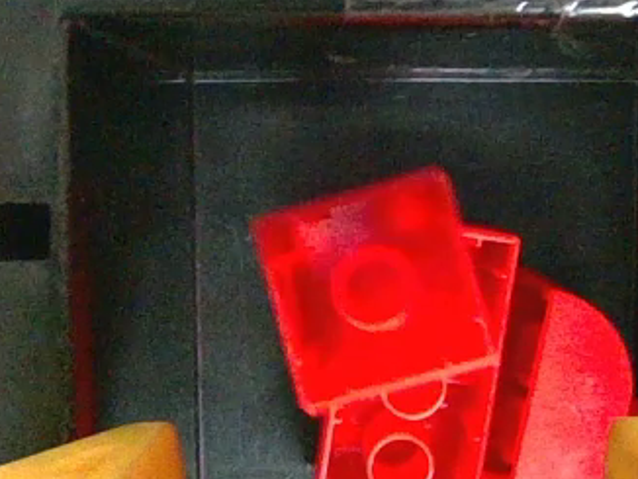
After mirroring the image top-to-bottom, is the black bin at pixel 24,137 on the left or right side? left
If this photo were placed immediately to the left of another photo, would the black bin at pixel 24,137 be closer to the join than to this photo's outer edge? no
